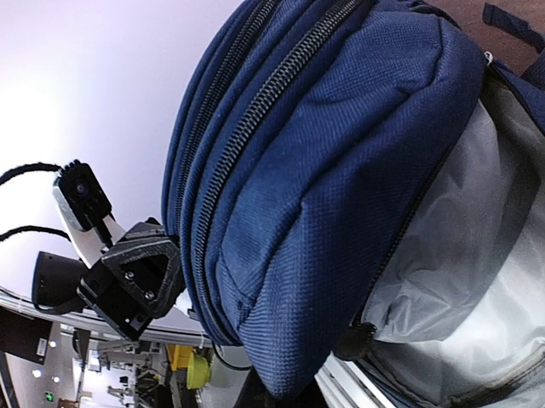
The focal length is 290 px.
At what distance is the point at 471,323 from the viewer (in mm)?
196

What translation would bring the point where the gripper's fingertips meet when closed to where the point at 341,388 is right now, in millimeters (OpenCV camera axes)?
(80, 180, 215)

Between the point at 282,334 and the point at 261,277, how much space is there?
1.7 centimetres

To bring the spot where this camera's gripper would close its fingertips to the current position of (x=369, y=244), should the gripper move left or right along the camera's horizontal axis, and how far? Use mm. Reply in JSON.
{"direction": "right", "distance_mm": 24}

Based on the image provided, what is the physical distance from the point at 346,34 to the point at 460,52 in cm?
4.4

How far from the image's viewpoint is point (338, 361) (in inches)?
12.92

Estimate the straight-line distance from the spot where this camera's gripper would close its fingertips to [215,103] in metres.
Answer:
0.094

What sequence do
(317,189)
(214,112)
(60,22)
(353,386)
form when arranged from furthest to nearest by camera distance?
(60,22) > (353,386) > (214,112) > (317,189)

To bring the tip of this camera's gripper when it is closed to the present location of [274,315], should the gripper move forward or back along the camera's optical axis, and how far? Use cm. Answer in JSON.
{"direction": "back", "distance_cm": 1.8}

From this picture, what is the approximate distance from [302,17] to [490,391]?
10.65 inches

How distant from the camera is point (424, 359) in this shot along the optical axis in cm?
22.8

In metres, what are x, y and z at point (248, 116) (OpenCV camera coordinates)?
(-0.009, -0.027, 0.088)

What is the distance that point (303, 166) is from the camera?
77 mm

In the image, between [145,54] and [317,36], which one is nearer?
[317,36]

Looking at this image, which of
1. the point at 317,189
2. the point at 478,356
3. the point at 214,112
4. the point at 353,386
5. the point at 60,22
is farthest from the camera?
the point at 60,22

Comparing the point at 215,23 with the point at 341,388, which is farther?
the point at 215,23

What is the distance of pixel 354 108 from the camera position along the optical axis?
0.078 metres

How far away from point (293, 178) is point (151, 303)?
0.172 metres

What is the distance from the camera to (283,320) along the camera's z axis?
71 mm

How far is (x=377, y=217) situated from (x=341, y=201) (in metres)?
0.014

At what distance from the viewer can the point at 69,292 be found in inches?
8.60

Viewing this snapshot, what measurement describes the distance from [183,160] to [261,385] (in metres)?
0.086

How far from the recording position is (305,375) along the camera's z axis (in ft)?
0.221

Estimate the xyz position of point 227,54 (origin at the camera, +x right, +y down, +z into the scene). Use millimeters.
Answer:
(-18, -55, 97)

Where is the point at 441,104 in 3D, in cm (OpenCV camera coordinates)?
(5.2, -3.1, 7.8)

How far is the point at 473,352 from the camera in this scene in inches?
7.38

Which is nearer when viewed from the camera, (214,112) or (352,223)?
(352,223)
